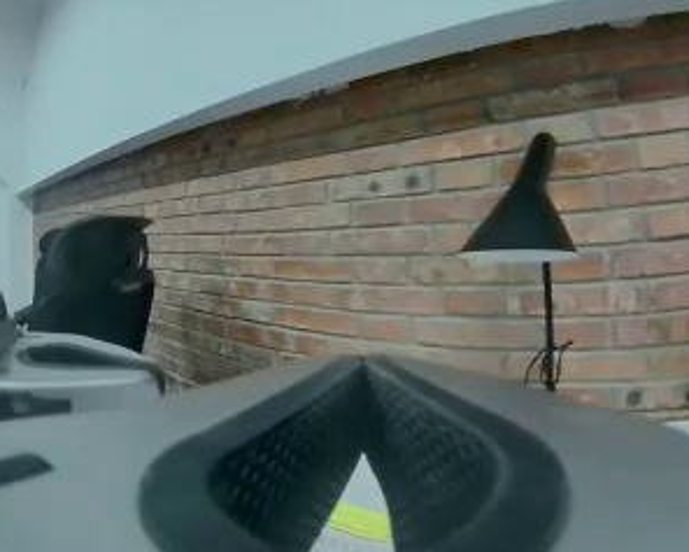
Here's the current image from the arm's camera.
The distance between the lens and the spot at pixel x=64, y=189 is 179 cm.
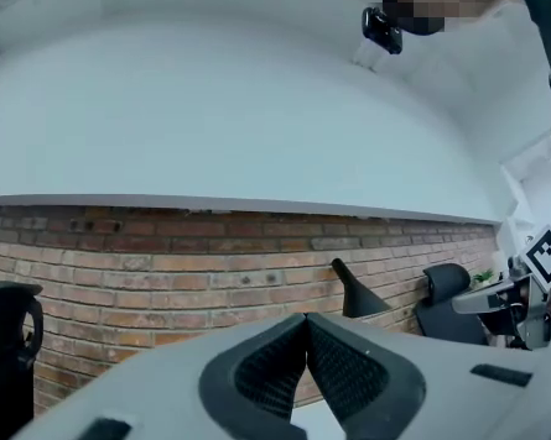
The distance between the lens and the spot at pixel x=446, y=192 is 89 cm.
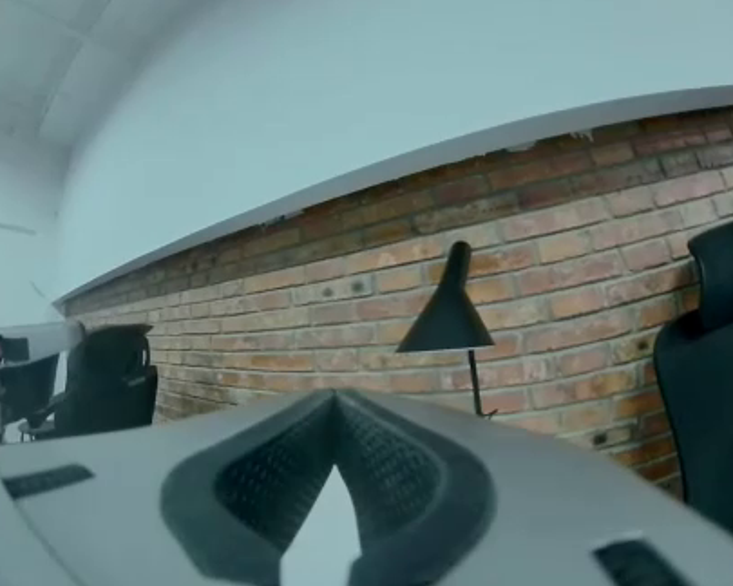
The distance between the lens and the spot at pixel x=375, y=304 is 66 cm.
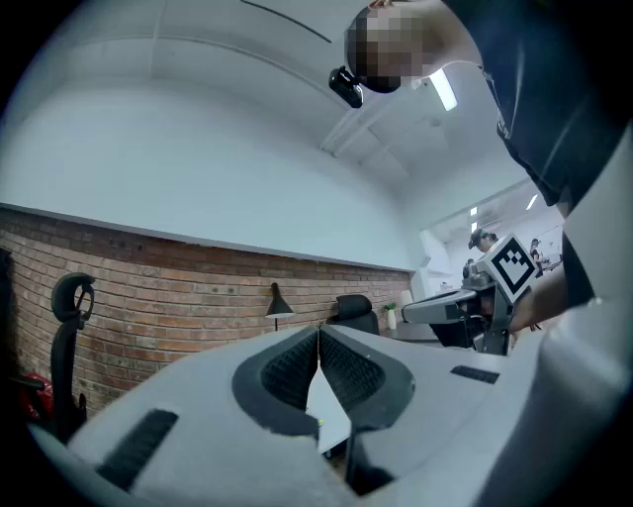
The distance between the lens and the spot at pixel x=340, y=133 is 143 cm.
